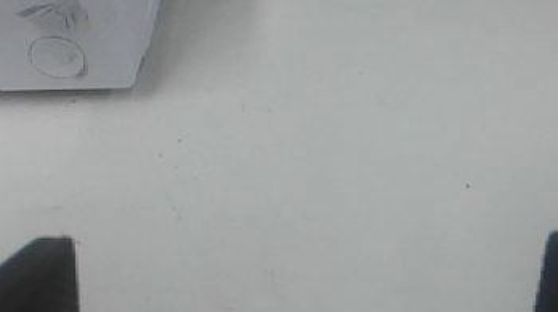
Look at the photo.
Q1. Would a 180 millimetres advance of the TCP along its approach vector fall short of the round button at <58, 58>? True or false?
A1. true

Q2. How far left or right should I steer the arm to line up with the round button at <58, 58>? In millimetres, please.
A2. left by 153 millimetres

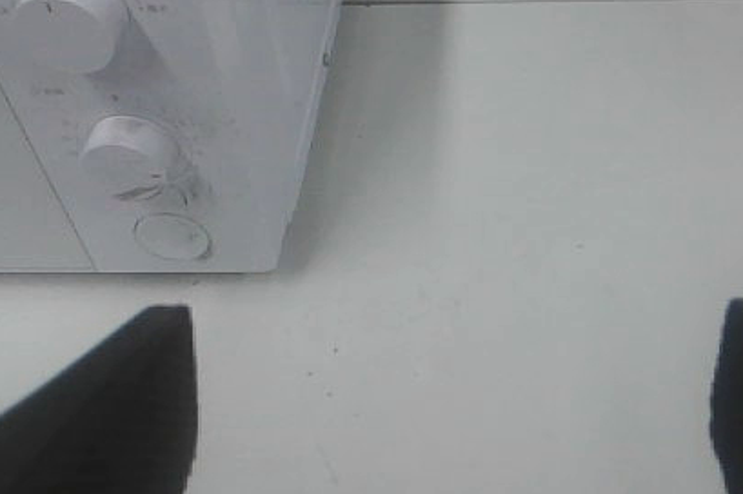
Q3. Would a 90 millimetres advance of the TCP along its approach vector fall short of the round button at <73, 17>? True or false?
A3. true

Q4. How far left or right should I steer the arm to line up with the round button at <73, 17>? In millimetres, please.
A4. left by 131 millimetres

